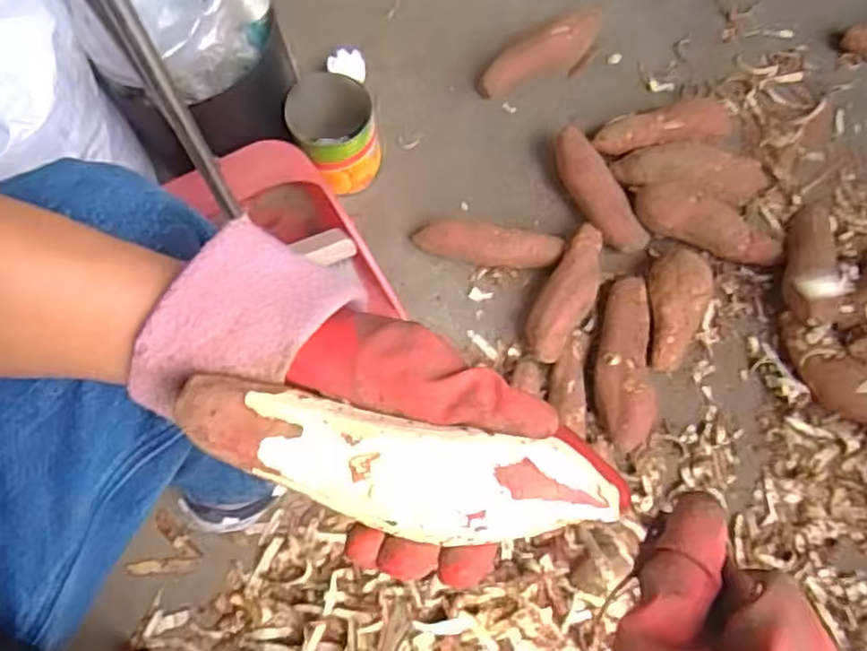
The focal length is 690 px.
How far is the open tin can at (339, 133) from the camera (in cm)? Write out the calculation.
Endpoints: (336, 73), (336, 195)
Physical size ≈ 14.9 cm
Size in the image = 195 − 73 = 122 px
Distance from the camera = focal length × physical size ÷ size in the image = 690 × 14.9 ÷ 122 = 84.3 cm
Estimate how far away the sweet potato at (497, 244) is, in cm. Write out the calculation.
Endpoints: (414, 231), (558, 258)
Physical size ≈ 17.8 cm
Size in the image = √((558 − 414)² + (258 − 231)²) = 147 px
Distance from the camera = focal length × physical size ÷ size in the image = 690 × 17.8 ÷ 147 = 83.6 cm
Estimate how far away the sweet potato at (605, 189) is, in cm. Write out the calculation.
Endpoints: (561, 131), (638, 250)
Physical size ≈ 17.2 cm
Size in the image = √((638 − 561)² + (250 − 131)²) = 142 px
Distance from the camera = focal length × physical size ÷ size in the image = 690 × 17.2 ÷ 142 = 83.6 cm
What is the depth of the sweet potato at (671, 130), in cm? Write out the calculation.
Endpoints: (592, 139), (731, 116)
Physical size ≈ 17.7 cm
Size in the image = √((731 − 592)² + (139 − 116)²) = 141 px
Distance from the camera = focal length × physical size ÷ size in the image = 690 × 17.7 ÷ 141 = 86.6 cm
